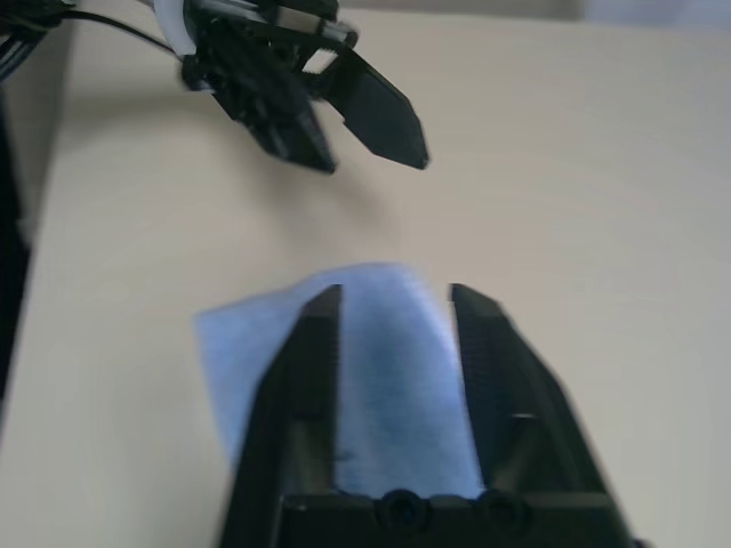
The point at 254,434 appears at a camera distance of 8.0 cm.
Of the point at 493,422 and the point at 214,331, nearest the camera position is the point at 493,422.
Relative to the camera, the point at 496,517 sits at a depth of 6.3 cm.
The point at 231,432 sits 20.6 cm from the camera.
